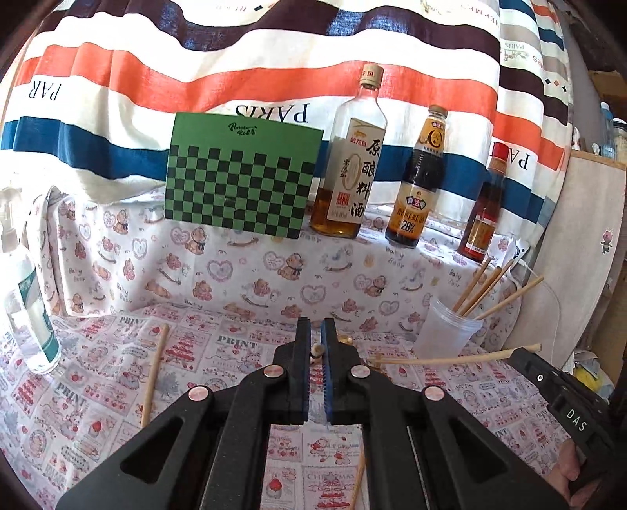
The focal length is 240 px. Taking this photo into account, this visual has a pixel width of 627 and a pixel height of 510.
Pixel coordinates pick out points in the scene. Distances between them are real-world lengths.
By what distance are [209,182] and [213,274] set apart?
12.8 centimetres

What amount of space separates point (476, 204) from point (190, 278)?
0.529 metres

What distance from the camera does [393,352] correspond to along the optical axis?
0.352m

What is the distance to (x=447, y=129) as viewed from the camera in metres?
0.310

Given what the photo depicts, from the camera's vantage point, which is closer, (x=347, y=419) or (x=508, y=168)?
(x=347, y=419)

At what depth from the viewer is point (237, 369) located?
259mm

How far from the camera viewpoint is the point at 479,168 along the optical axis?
0.977ft

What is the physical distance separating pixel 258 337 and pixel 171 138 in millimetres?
285

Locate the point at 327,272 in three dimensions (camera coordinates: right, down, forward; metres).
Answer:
(0.022, 0.014, 0.333)

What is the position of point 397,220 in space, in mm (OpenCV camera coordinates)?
(139, -67, 370)

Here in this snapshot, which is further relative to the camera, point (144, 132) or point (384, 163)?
point (384, 163)

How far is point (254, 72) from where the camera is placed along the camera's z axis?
261 mm

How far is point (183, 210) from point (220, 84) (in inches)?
7.42

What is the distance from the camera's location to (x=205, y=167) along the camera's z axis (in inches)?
9.38

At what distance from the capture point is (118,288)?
0.300 metres

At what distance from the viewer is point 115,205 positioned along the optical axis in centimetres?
26.4

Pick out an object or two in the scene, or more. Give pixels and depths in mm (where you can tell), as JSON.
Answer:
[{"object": "pump bottle", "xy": [27, 298]}, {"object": "wooden chopstick", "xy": [317, 350]}, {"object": "cup", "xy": [446, 329], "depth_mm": 298}, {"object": "green checkered box", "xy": [239, 184], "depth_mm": 252}]

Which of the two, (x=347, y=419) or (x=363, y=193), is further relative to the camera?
(x=363, y=193)
